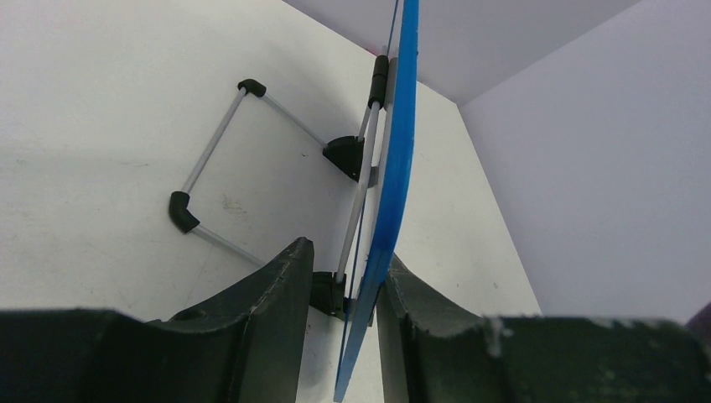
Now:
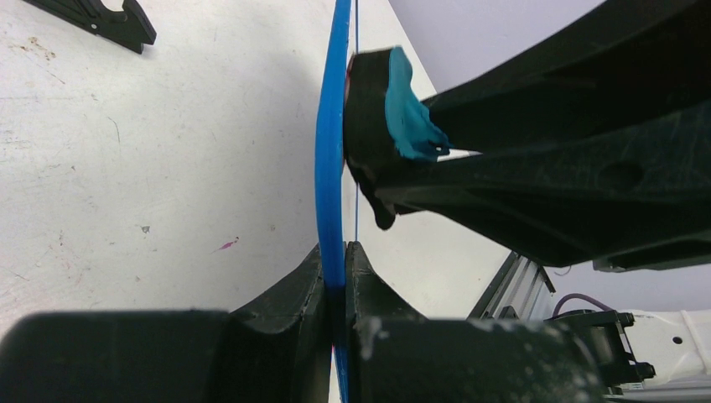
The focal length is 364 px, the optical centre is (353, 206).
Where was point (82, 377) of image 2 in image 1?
on the gripper
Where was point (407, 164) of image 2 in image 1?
moved
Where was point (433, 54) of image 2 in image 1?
[524, 235]
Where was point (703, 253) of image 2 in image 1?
moved
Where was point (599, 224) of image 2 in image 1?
out of view
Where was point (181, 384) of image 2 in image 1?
on the gripper
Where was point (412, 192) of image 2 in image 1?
moved
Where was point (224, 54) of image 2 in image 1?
hidden
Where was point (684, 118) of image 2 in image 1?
moved
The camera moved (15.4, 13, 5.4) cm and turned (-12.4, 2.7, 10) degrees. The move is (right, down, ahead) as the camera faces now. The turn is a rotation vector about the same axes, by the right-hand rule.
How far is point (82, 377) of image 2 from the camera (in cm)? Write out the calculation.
Same point in image 1: it moves with the camera, so can't triangulate
Estimated depth ≈ 3.1 cm
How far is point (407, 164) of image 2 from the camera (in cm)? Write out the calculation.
Same point in image 1: it moved, so can't triangulate
Estimated depth ≈ 12.4 cm
